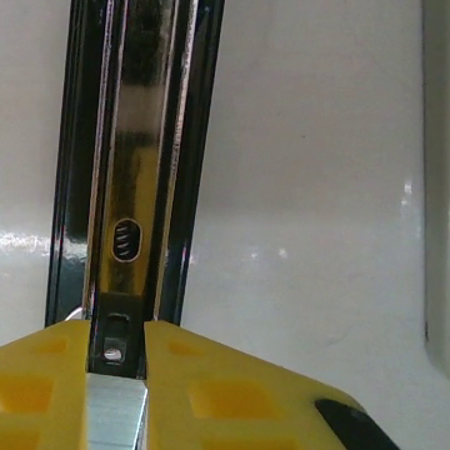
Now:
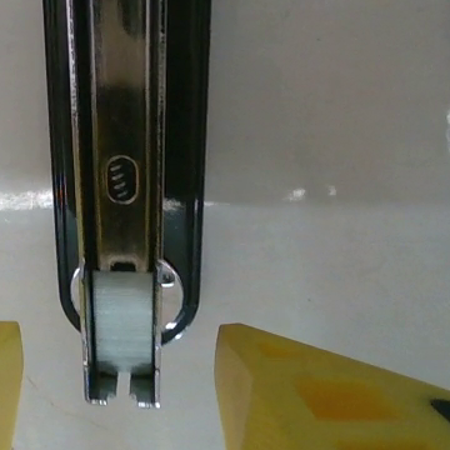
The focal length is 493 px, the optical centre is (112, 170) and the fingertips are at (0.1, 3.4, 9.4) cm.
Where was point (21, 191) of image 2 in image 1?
[21, 245]
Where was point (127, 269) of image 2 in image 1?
[122, 320]
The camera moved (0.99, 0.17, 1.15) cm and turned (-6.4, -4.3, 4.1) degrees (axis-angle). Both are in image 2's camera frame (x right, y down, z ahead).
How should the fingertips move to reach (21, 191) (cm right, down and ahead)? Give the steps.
Same point in image 1: (21, 245)
Lens distortion: small
Corrected for the turn = (21, 245) rotated by (6.4, 4.3, -4.1) degrees = (63, 194)
Disparity in x = 63 - 21 = 42 px
Pixels from centre = 63 - 112 = -49 px
Depth = (focal length · move right - pixels from centre · move ahead) / disparity = (493 · 0.99 - (-49) · 1.15) / 42 = (488.07 - (-56.35)) / 42 = 544.42 / 42 = 13.0 cm
Right of the camera = (x - centre x) · depth / focal length = (21 - 112) · 13.0 / 493 = -2.4 cm
Down from the camera = (y - centre y) · depth / focal length = (191 - 170) · 13.0 / 493 = 0.6 cm
Offset = (right, down, depth) - fingertips = (-2.4, 0.6, 13.0) - (0.1, 3.4, 9.4) = (-2.5, -2.8, 3.6) cm
Between the fingers? no
